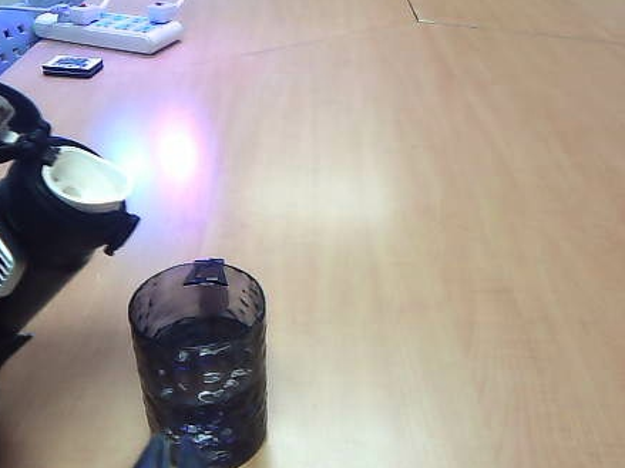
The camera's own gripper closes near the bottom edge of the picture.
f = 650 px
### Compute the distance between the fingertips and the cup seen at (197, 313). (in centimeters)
30.8

